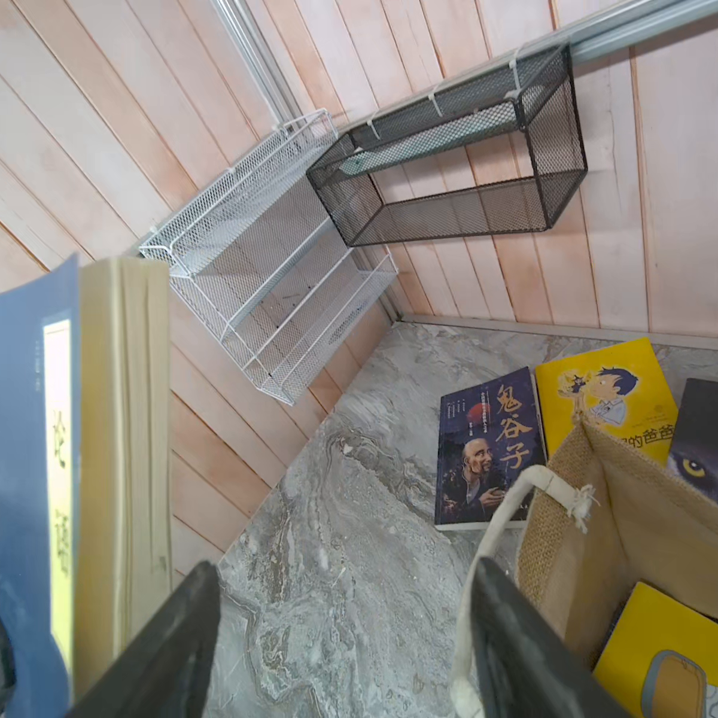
(1) To reach the yellow book from the image centre, should the gripper move towards or away from the image's right edge?
Solution: towards
(2) If the yellow book had to be moved to sit on the centre marker, should it go left or right?
Solution: left
